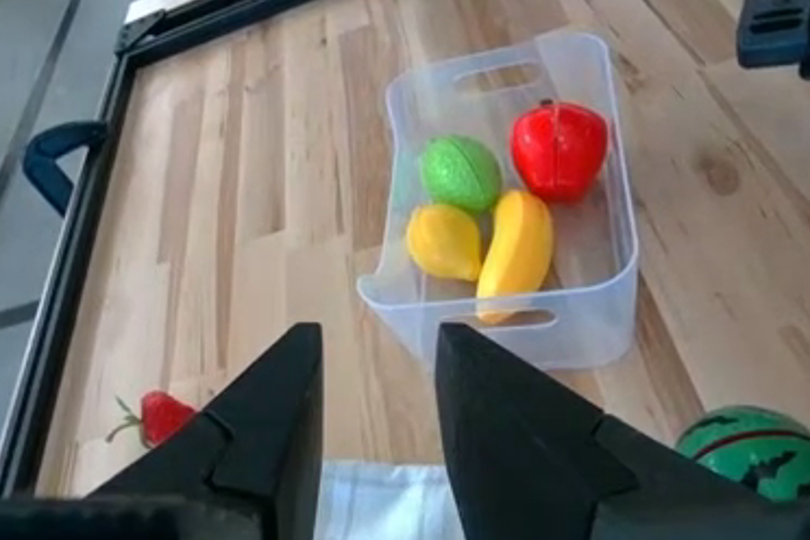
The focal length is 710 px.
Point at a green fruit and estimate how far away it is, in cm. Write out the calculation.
Location: (460, 173)
Edge pixels: (420, 160), (501, 184)
Apparent span = sqrt((501 - 420)^2 + (184 - 160)^2) = 84 px
Actual span ≈ 5.4 cm
Distance = focal length * actual span / apparent span = 710 * 5.4 / 84 = 45.6 cm
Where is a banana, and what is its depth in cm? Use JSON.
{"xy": [523, 234], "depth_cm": 39.6}
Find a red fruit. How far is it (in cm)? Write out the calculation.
Location: (562, 131)
Edge pixels: (540, 197), (572, 102)
Apparent span = sqrt((572 - 540)^2 + (197 - 102)^2) = 100 px
Actual span ≈ 5.7 cm
Distance = focal length * actual span / apparent span = 710 * 5.7 / 100 = 40.5 cm
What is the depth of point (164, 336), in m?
0.515
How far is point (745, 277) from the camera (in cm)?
37.2
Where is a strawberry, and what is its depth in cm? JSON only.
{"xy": [155, 412], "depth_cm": 44.5}
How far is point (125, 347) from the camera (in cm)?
52.3
